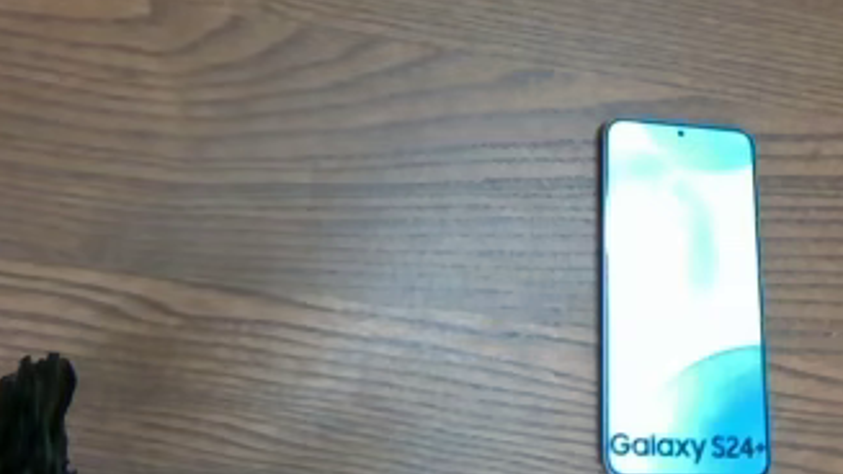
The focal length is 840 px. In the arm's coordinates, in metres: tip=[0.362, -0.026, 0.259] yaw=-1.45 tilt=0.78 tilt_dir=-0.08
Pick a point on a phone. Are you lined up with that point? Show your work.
Phone: pixel (687, 367)
Going straight down, the gripper lands at: (343, 395)
Error right in the image ≈ 0.148 m
Error up in the image ≈ 0.013 m
Image right, in the arm's axes = (cos(yaw), sin(yaw)) = (cos(-1.45), sin(-1.45)) = (0.121, -0.993)
Image up, in the arm's axes = (-sin(yaw), cos(yaw)) = (0.993, 0.121)
Move = error right × image right + error up × image up = 0.148 × (0.121, -0.993) + 0.013 × (0.993, 0.121) = (0.031, -0.145) m
Target = tip + move = (0.362, -0.026) + (0.031, -0.145) = (0.393, -0.171) m
Length of the move = √(0.031² + (-0.145)²) = 0.148 m
Lined up (within 0.02 m)? 0.148 ≥ 0.02, so no
